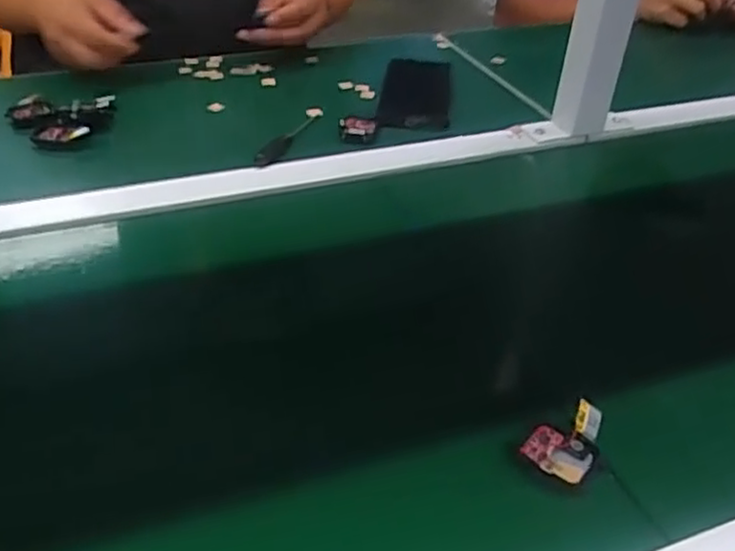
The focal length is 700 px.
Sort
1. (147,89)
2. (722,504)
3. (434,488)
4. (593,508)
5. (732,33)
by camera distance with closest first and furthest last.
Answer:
(593,508)
(434,488)
(722,504)
(147,89)
(732,33)

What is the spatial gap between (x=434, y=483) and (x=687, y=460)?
0.210m

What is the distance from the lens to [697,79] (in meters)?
1.255

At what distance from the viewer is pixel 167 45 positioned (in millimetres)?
862

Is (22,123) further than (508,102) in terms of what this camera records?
No

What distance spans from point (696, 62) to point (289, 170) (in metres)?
0.920

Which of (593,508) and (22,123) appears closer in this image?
(593,508)

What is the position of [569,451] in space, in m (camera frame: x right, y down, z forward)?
(0.118, 0.102, 0.407)

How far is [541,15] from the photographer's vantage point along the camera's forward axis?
1.237m

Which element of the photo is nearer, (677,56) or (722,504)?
(722,504)

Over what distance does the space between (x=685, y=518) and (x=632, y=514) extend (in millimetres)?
121

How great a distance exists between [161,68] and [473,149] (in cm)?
40.5

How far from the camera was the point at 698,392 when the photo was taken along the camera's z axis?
0.545m

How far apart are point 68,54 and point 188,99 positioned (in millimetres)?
135

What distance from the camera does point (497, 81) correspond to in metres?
0.857

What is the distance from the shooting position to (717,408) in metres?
0.531

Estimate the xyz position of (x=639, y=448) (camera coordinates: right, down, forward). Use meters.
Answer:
(0.206, 0.130, 0.527)

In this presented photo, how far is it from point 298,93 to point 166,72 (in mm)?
164

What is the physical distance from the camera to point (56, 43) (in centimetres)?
75.7

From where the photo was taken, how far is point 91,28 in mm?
743

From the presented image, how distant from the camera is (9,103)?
716 mm

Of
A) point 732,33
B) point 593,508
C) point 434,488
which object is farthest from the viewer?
point 732,33

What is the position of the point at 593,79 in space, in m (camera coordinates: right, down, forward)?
(0.228, -0.197, 0.702)
